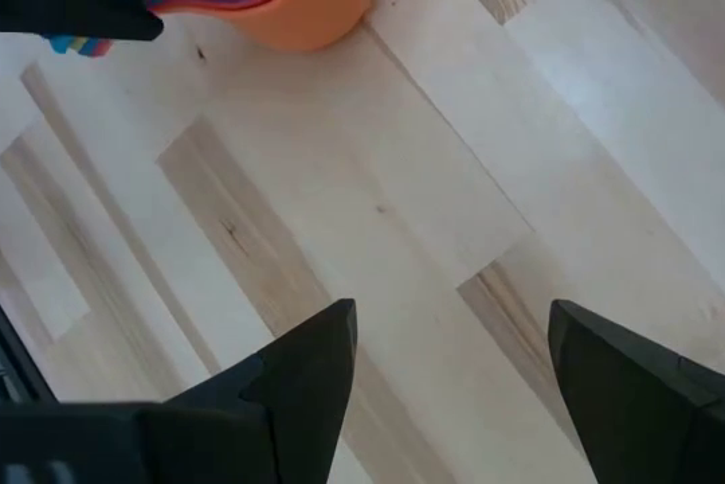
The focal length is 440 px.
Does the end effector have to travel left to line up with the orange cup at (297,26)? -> yep
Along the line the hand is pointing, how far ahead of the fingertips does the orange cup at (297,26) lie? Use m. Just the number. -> 0.105
